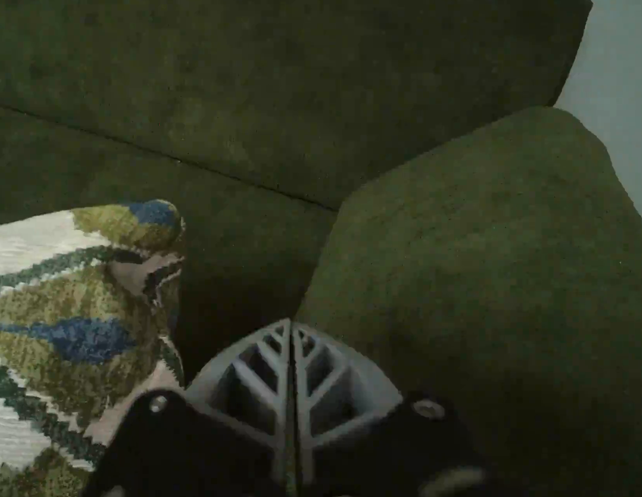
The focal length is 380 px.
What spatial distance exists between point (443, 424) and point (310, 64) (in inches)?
17.40

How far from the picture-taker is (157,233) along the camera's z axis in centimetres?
19.2

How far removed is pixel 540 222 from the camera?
0.236 meters

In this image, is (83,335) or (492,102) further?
(492,102)

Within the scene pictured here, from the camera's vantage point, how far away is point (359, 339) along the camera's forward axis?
251 millimetres

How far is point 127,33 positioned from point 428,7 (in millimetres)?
392

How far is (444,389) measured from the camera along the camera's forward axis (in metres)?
0.191

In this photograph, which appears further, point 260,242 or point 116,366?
point 260,242

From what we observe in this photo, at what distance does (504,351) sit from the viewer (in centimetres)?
18.9

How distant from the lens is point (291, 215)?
52.4 centimetres

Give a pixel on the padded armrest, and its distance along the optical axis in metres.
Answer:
(528, 273), 0.214 metres

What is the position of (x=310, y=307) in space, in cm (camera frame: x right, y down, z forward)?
(-0.9, 5.2, 33.2)

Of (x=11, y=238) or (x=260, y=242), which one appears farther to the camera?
(x=260, y=242)

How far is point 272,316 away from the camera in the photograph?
40.5 centimetres

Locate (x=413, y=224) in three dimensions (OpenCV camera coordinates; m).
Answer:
(0.075, -0.019, 0.306)

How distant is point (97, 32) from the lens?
46.7cm

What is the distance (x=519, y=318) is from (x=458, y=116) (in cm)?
30.2

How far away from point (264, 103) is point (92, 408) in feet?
1.354
